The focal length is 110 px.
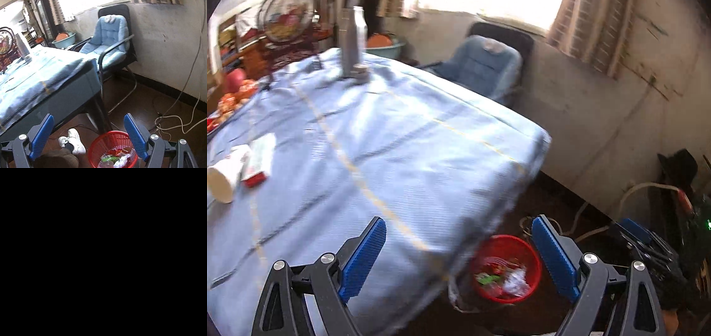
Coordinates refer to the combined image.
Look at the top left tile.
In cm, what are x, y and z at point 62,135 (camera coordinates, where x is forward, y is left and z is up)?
(95.8, 40.5, -52.4)

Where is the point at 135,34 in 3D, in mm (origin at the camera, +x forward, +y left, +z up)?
(918, -316, 461)

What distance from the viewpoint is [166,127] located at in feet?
2.516

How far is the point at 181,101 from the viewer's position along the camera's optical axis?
89.8 centimetres

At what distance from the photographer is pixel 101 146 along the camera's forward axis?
462 millimetres

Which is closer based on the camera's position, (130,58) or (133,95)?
(130,58)

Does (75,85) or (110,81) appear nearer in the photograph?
(75,85)

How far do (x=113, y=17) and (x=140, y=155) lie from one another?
0.989m

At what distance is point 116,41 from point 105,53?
33.9 centimetres

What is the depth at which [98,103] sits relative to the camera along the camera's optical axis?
37.9 cm

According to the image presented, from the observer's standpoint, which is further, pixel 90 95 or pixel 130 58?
pixel 130 58

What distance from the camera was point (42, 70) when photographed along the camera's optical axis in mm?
293

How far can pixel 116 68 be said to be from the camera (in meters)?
0.868

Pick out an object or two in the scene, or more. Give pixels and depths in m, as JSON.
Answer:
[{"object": "red basket", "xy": [112, 153], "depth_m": 0.482}, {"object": "blue cushioned chair", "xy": [110, 40], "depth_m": 1.014}, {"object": "white shoe", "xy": [73, 140], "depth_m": 0.706}]

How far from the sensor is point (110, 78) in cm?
149.3

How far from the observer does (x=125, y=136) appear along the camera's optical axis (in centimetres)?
44.1

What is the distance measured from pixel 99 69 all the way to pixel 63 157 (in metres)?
0.578

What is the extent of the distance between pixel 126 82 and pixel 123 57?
1.862ft
